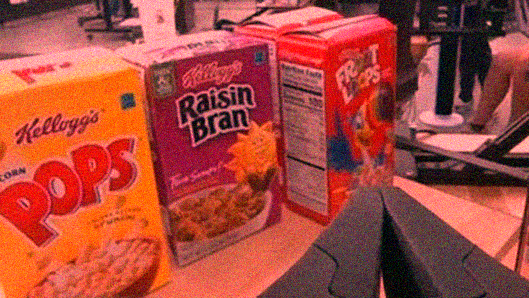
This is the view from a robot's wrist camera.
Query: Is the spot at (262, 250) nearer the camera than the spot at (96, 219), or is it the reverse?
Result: the spot at (96, 219)
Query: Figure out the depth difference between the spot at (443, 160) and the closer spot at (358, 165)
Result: 36.3 cm
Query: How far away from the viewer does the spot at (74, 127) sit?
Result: 21.6 cm
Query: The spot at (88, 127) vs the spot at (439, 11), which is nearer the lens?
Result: the spot at (88, 127)
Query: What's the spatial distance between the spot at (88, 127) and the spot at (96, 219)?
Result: 4.6 cm
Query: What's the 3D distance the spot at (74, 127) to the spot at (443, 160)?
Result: 56.9 cm
